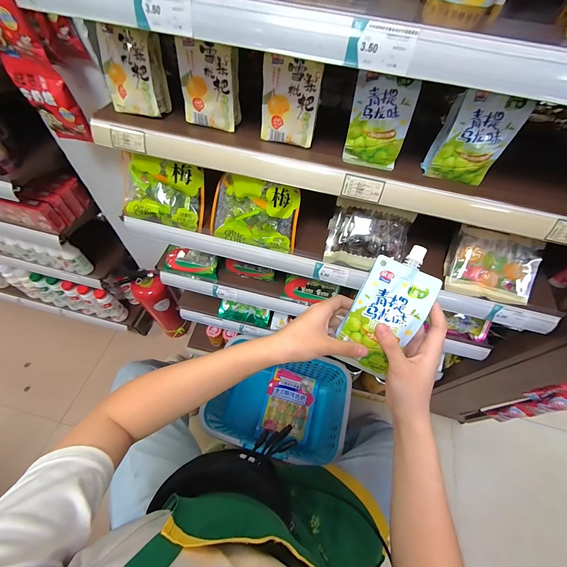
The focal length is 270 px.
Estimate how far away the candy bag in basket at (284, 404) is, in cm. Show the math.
Edges: (282, 367), (263, 431)
Real size ≈ 22.3 cm
Size in pixels = sqrt((282 - 263)^2 + (431 - 367)^2) = 67 px
Distance = focal length * real size / size in pixels = 270 * 22.3 / 67 = 89.9 cm
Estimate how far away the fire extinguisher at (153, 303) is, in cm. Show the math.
Edges: (130, 272), (188, 331)
Real size ≈ 33.3 cm
Size in pixels = sqrt((188 - 130)^2 + (331 - 272)^2) = 83 px
Distance = focal length * real size / size in pixels = 270 * 33.3 / 83 = 108.3 cm
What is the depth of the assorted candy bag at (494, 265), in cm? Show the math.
Edges: (446, 256), (536, 275)
Real size ≈ 17.8 cm
Size in pixels = sqrt((536 - 446)^2 + (275 - 256)^2) = 92 px
Distance = focal length * real size / size in pixels = 270 * 17.8 / 92 = 52.2 cm
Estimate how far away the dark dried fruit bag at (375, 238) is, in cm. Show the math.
Edges: (327, 228), (406, 245)
Real size ≈ 15.5 cm
Size in pixels = sqrt((406 - 327)^2 + (245 - 228)^2) = 81 px
Distance = focal length * real size / size in pixels = 270 * 15.5 / 81 = 51.7 cm
